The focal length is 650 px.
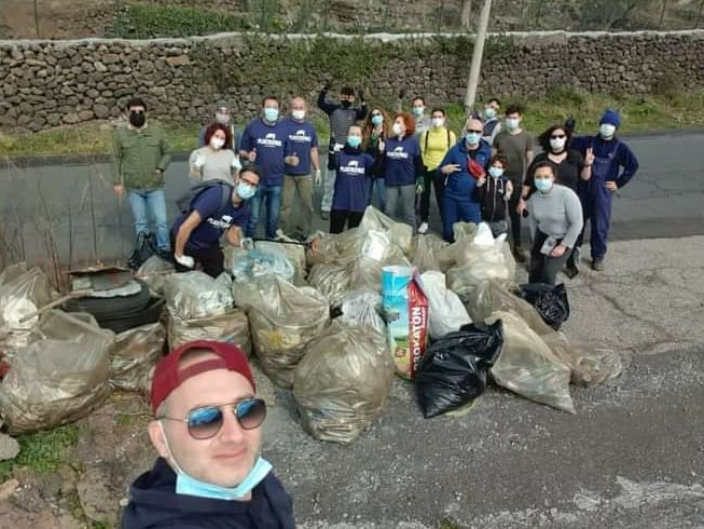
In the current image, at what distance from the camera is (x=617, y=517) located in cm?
333

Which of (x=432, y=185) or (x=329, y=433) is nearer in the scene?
(x=329, y=433)

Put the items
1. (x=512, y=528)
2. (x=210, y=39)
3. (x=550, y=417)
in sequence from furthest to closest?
(x=210, y=39) > (x=550, y=417) > (x=512, y=528)

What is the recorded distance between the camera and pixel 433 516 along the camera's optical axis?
10.8 feet

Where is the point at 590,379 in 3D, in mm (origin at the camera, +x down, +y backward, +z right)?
(776, -4413, 1611)

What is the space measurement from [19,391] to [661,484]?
11.6ft

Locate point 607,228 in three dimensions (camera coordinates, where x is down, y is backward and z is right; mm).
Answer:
(-360, -6520, 2551)

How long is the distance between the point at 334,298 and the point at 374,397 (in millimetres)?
1338

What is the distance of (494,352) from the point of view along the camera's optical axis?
4.15 meters

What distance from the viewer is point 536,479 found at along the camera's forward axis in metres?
3.58

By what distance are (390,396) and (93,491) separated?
72.9 inches

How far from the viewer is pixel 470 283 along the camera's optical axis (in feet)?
17.2

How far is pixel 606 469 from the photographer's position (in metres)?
3.68

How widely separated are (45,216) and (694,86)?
54.4 ft

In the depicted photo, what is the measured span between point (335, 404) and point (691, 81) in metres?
17.2

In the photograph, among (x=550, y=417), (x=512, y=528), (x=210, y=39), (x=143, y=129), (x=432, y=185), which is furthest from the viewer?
(x=210, y=39)

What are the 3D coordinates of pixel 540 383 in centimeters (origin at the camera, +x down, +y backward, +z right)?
(77, -419, 121)

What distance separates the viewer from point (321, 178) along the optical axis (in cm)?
942

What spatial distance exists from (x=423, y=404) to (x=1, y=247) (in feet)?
10.7

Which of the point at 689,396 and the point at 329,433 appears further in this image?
the point at 689,396

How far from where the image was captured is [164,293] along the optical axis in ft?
14.6

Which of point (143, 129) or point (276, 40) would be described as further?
point (276, 40)

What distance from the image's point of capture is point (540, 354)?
4.24 m
